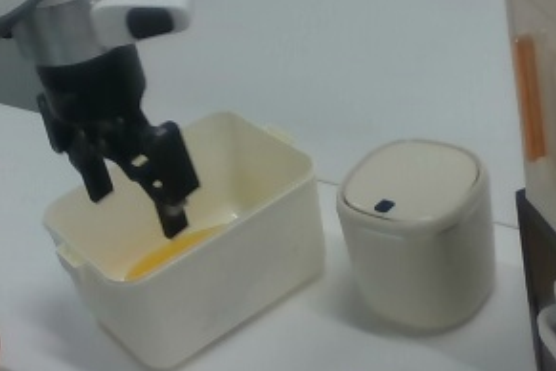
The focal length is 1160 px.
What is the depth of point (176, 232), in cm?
89.4
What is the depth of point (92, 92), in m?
0.826
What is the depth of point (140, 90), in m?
0.855
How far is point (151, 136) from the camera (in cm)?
83.4
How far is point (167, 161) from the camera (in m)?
0.843
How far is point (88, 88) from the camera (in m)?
0.825
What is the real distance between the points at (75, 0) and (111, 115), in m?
0.099
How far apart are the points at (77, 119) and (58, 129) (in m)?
0.093
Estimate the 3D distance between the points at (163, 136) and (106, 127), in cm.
5.5
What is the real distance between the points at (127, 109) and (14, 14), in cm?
14.4
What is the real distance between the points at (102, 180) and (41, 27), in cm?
20.2
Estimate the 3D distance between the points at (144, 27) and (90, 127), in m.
0.117
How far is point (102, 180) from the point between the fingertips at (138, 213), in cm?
4.6
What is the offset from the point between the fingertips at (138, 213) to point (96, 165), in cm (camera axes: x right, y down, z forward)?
-3.5, -3.8, 1.2
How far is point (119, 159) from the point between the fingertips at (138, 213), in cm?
8.2
